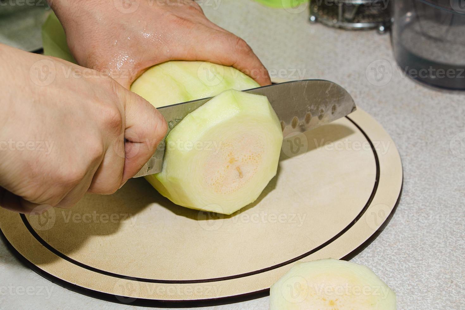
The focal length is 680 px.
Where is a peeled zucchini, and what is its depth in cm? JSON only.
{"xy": [207, 134], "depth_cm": 47.3}
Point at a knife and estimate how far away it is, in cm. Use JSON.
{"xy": [286, 105], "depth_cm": 51.8}
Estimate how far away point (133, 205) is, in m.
0.53
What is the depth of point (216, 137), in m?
0.48
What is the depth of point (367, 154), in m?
0.57
